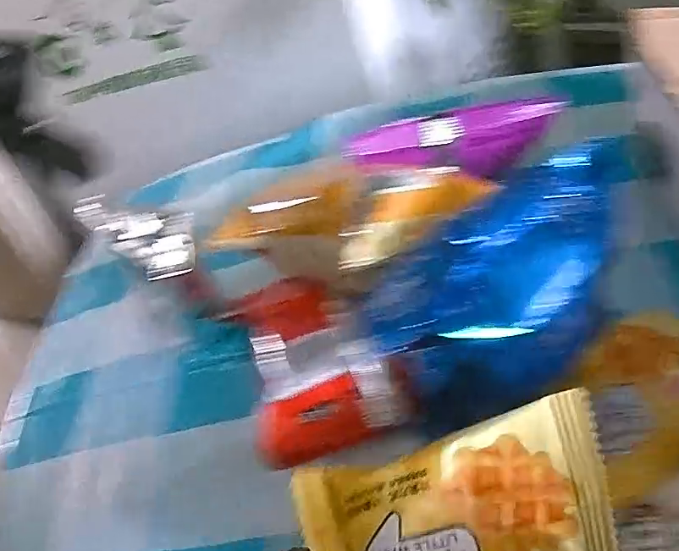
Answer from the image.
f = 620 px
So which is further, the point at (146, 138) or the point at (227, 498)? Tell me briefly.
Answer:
The point at (146, 138) sits farther back.
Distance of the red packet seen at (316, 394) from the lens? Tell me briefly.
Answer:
About 0.223 meters from the camera.
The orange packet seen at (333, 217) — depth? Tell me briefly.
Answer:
Somewhere near 0.232 meters.
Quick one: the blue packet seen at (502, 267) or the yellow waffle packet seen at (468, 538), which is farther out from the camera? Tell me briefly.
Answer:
The blue packet is the more distant one.
